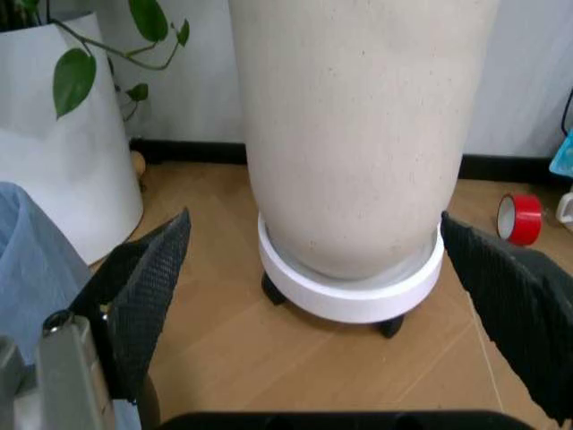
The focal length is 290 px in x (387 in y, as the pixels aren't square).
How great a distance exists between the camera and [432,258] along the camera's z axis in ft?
1.75

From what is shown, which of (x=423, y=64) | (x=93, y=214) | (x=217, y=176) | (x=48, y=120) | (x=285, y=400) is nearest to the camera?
(x=423, y=64)

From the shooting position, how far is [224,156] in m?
1.07

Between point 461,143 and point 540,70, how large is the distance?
567 mm

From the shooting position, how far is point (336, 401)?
1.602ft

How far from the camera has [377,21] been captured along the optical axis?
12.12 inches

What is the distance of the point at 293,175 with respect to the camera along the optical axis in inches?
16.70

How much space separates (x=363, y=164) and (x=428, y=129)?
3.41 inches

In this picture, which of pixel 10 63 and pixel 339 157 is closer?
pixel 339 157

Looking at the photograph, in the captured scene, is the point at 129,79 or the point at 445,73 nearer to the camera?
the point at 445,73

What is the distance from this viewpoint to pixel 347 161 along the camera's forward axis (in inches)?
15.02

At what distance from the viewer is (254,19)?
37.9cm

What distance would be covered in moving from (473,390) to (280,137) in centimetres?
45.2

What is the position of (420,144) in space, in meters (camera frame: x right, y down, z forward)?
(0.175, -0.070, 0.374)

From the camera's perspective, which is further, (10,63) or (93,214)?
(93,214)

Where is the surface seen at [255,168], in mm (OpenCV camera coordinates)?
(-53, -63, 505)

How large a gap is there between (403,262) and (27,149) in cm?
75.8

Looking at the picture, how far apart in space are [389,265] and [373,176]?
0.15 meters

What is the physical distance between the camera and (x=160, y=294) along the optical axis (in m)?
0.09

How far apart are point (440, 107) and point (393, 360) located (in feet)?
1.13

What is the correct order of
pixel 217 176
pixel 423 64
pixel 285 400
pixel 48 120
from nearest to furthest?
pixel 423 64 → pixel 285 400 → pixel 48 120 → pixel 217 176

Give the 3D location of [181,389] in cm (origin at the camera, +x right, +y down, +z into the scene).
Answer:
(-19.0, 23.5, 52.0)

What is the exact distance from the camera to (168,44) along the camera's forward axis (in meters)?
0.94
